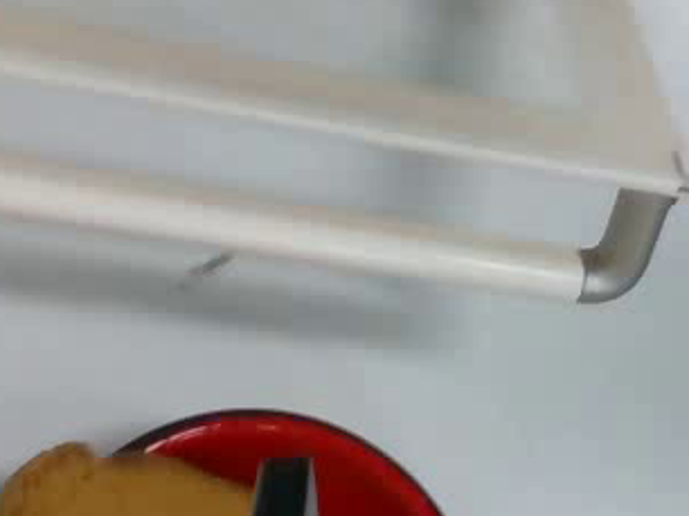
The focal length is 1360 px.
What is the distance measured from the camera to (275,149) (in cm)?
61.1

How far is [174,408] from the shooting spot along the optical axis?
552 millimetres

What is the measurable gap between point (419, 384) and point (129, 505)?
18.2 centimetres

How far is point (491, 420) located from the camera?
579mm

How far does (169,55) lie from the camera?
451 mm

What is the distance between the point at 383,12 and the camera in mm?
651

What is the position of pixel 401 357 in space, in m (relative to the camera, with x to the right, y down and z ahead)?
(0.025, 0.043, 0.582)

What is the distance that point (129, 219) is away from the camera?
444 mm

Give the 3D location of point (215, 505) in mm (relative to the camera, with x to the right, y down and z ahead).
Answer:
(-42, 81, 444)

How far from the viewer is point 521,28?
0.66 meters

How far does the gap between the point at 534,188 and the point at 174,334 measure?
183mm

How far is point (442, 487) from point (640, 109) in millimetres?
179

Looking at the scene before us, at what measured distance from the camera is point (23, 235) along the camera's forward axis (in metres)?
0.57

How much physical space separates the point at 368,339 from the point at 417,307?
0.091 ft

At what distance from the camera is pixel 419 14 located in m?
0.66

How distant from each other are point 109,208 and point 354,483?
5.22 inches

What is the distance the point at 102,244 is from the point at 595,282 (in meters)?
0.22

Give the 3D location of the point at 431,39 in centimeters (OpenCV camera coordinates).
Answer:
(4.1, -10.4, 65.0)
